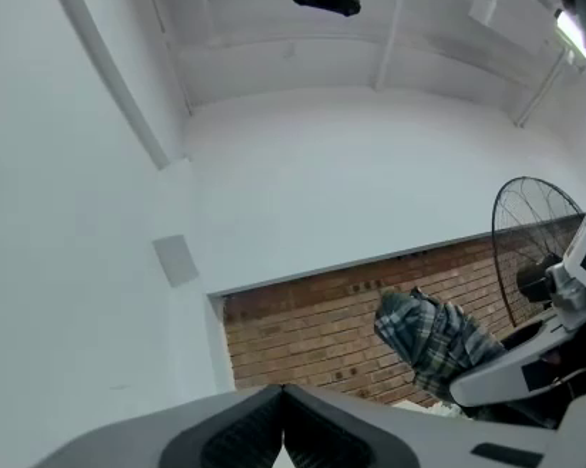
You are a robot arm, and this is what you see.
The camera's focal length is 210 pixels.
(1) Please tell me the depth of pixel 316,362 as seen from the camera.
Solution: 0.92 metres
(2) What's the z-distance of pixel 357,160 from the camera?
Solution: 1.39 metres
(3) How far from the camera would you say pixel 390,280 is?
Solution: 1.15 metres
